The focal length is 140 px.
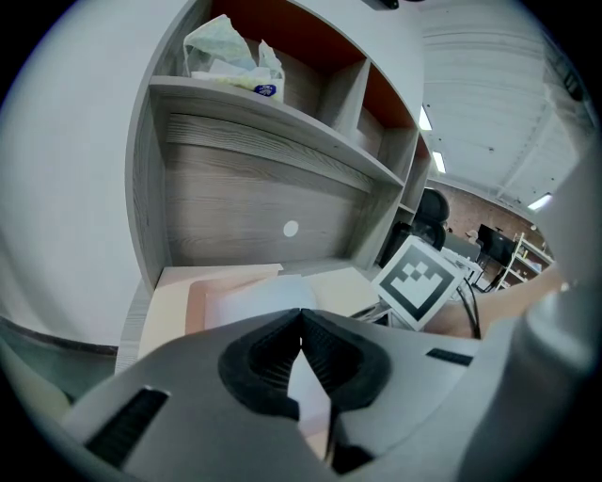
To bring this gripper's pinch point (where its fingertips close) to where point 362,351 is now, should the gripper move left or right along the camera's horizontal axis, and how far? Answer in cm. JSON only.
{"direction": "right", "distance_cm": 1.8}

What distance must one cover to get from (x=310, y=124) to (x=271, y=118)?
0.061 m

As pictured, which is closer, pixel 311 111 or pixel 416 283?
pixel 416 283

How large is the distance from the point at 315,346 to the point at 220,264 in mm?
329

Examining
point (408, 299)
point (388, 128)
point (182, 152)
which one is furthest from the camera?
point (388, 128)

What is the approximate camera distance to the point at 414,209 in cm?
55.8

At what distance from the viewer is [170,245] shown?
0.247 metres

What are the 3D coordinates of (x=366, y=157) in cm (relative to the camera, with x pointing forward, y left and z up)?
(25.4, -13.5, 16.8)

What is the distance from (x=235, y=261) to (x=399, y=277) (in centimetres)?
35.4

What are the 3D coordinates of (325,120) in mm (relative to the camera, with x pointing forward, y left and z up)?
(257, -56, 264)

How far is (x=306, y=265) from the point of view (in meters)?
0.458

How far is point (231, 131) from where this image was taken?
0.211 meters

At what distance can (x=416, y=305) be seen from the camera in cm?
9.8

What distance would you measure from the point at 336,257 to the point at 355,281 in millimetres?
162

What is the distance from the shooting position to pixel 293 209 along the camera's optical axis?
378 mm

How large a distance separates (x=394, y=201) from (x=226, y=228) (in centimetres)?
51.5

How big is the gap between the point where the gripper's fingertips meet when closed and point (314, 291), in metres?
0.250

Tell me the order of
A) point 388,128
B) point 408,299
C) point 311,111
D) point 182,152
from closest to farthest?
point 408,299 → point 182,152 → point 311,111 → point 388,128

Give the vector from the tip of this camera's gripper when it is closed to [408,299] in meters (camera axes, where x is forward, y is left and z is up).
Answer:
(-0.006, -0.089, -0.001)

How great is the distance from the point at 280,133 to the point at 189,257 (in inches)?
13.24

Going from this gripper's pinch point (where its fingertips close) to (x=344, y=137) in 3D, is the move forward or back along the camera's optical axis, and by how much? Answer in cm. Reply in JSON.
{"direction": "forward", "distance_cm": 10.0}

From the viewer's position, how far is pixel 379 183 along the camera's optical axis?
46.2cm

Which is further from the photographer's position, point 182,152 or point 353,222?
point 353,222

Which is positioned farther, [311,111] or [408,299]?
[311,111]

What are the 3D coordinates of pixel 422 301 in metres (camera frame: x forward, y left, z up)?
(0.095, -0.106, -0.055)

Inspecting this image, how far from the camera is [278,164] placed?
0.299 m

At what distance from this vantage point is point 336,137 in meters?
0.202
